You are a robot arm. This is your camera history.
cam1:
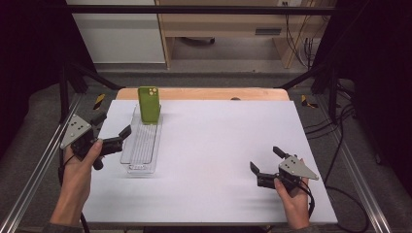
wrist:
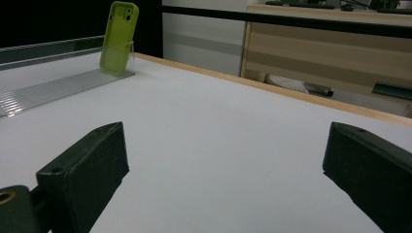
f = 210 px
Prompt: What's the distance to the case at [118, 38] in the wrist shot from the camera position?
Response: It's 46.1 centimetres away.

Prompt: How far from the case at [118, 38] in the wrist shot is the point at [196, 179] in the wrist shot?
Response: Estimated: 38.5 centimetres.

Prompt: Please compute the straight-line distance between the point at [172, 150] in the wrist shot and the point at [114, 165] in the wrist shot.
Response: 17.9 centimetres

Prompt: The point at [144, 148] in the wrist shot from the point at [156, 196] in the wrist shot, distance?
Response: Around 7.5 centimetres, point to point.

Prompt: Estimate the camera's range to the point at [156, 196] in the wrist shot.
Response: 19.6 centimetres.

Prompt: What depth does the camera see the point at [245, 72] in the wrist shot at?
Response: 158.5 centimetres, roughly.

